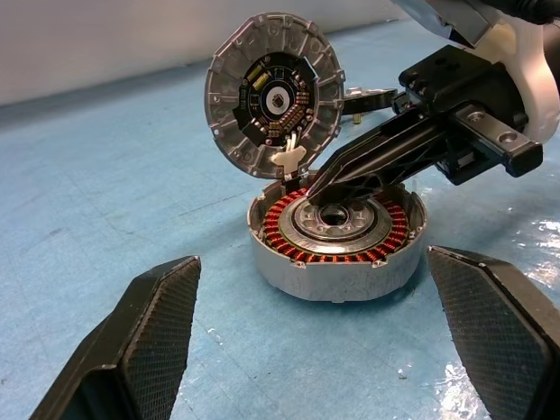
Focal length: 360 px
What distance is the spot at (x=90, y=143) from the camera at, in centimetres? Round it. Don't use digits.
Thirty-seven centimetres

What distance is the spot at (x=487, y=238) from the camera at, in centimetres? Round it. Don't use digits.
Twenty-one centimetres

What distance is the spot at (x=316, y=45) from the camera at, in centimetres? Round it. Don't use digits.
Twenty centimetres

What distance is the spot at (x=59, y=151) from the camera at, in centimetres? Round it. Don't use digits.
Thirty-five centimetres

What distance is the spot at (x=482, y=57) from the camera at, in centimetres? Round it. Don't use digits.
Fifteen centimetres

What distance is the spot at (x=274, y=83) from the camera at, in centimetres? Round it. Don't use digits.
Twenty centimetres

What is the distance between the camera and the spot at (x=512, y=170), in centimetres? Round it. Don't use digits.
Thirteen centimetres

